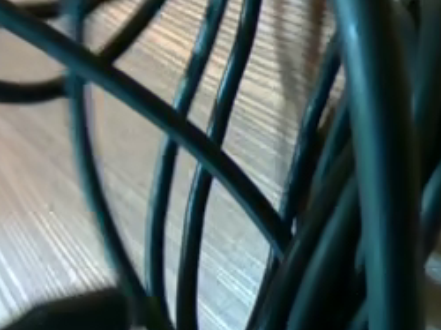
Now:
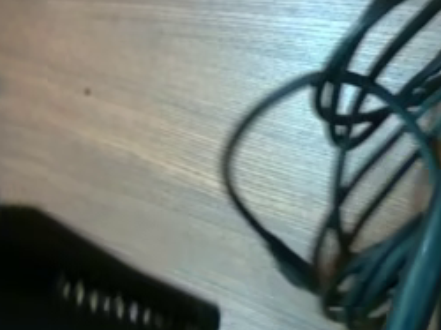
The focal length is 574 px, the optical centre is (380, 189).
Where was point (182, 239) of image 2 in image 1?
[132, 129]
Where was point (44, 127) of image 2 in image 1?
out of view
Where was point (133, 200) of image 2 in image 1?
hidden
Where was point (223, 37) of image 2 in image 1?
out of view
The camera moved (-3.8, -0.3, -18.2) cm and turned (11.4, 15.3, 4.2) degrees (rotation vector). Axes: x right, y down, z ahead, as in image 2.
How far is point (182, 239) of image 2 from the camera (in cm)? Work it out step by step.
In image 1: (132, 129)
Lens distortion: small
Without the rotation = (132, 129) rotated by (-11.4, -15.3, -4.2) degrees = (-81, 272)
Shift in x = -81 − 182 = -263 px
Pixels from centre = -81 − 380 = -461 px
Depth = (focal length × move right − pixels from centre × move ahead) / shift = (574 × (-3.8) − (-461) × (-18.2)) / (-263) = (-2181.2 − 8390.2) / (-263) = -10571.4 / (-263) = 40.2 cm
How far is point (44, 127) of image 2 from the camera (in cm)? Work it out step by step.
In image 1: out of view, so can't triangulate
Estimated depth ≈ 47.3 cm
